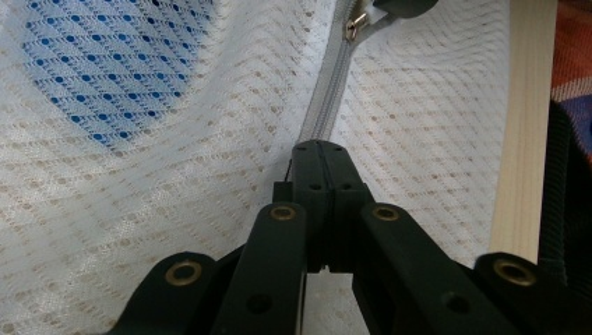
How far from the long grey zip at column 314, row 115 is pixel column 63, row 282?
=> about 9.8cm
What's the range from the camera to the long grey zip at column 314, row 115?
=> about 11.7cm
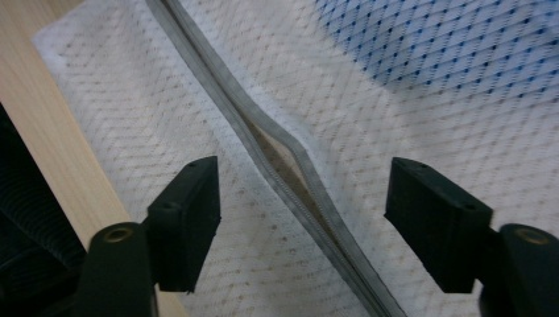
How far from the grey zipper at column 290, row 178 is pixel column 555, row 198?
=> about 12.1cm
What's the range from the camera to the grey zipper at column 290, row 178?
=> about 14.3cm
